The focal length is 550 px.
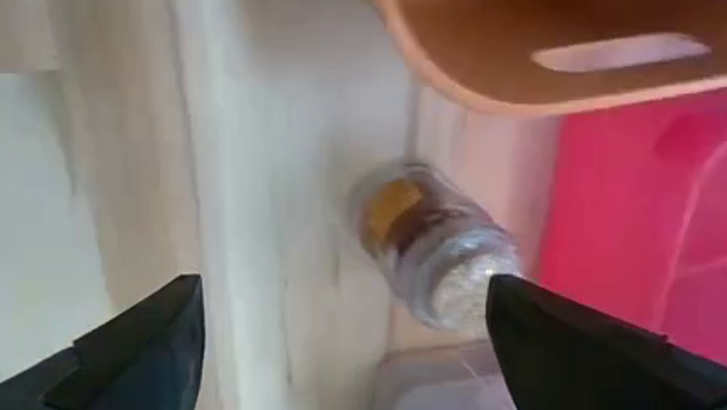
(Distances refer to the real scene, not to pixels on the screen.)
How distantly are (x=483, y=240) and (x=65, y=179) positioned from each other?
14.2 centimetres

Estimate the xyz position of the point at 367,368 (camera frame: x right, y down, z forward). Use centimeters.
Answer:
(0.1, 7.8, 26.5)

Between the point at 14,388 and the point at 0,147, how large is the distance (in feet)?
0.424

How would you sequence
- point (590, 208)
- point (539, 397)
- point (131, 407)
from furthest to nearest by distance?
point (590, 208) → point (539, 397) → point (131, 407)

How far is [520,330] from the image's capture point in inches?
3.86

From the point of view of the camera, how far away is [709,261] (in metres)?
0.300

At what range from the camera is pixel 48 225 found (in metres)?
0.175

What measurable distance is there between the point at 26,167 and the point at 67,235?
28 millimetres

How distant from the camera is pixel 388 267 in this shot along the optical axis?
0.689ft

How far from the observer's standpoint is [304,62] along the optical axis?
0.184 meters

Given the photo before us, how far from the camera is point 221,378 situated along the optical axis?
23.5cm

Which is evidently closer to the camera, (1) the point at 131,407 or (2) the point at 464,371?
(1) the point at 131,407

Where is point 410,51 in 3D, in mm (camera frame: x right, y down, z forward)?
(8, -29, 105)

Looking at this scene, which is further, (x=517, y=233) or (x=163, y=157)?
(x=517, y=233)

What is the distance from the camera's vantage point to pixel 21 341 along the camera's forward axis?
0.191 metres

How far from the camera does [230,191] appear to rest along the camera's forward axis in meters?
0.195

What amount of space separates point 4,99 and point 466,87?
0.134 metres

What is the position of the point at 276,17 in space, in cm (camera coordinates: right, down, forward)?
(-2.8, -5.9, 17.3)

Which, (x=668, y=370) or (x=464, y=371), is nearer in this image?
(x=668, y=370)

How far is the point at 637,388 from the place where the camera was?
71 millimetres

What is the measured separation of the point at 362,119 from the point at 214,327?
103 millimetres

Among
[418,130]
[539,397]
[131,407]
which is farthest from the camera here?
[418,130]

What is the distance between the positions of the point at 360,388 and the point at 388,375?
0.017m
